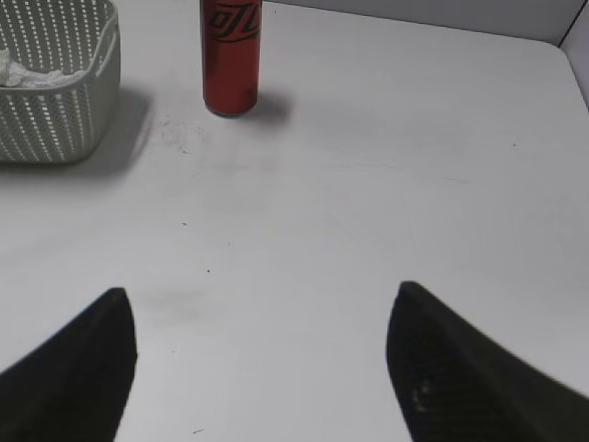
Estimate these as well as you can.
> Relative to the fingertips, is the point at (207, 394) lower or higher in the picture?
lower
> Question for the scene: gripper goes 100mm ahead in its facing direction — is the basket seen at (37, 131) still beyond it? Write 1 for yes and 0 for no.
1
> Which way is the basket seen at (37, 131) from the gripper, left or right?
left
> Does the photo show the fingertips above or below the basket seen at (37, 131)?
below
